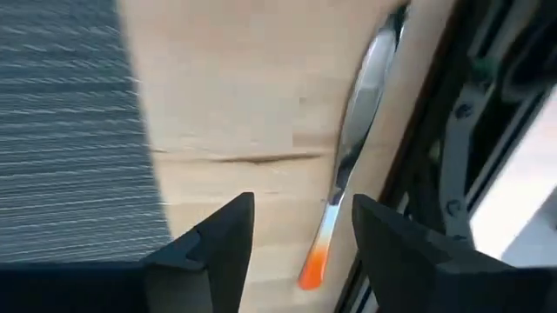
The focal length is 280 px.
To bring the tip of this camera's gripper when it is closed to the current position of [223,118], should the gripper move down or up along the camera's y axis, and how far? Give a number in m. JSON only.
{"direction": "up", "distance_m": 0.040}

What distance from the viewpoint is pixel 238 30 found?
13.1 cm

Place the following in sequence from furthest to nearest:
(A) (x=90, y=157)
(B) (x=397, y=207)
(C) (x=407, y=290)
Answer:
(B) (x=397, y=207) → (A) (x=90, y=157) → (C) (x=407, y=290)

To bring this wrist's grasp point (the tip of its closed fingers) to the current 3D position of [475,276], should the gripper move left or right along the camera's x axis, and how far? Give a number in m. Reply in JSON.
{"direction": "right", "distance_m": 0.024}

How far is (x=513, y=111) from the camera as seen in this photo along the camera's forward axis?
15.8 cm

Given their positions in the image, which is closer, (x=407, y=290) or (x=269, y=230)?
(x=407, y=290)

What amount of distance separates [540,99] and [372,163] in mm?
98

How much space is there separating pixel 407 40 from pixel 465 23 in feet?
0.096

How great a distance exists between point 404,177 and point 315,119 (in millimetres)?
76

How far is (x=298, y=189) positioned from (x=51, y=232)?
156mm

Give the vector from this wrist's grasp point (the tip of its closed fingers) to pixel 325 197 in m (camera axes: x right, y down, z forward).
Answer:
(0.022, 0.010, 0.092)

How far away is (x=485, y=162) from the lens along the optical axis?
17.5cm

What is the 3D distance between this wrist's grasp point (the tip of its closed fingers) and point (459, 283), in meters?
0.062

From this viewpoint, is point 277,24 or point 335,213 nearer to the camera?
point 277,24

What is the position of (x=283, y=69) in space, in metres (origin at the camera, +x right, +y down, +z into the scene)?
(0.002, -0.045, 0.145)

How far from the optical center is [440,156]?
16.2 cm

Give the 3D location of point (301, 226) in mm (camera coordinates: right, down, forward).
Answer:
(17, 52, 213)

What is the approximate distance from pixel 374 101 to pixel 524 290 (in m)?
0.137

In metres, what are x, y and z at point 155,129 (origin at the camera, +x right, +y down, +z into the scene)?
(-0.065, -0.015, 0.149)

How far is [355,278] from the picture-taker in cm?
26.2

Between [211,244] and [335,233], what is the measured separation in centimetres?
17.7

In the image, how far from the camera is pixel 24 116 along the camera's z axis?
132mm

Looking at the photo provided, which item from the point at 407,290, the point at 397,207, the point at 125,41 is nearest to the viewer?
the point at 407,290

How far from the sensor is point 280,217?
0.204 meters

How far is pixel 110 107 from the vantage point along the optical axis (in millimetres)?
138

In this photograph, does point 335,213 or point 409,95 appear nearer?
point 409,95

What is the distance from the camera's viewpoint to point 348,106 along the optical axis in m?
0.164
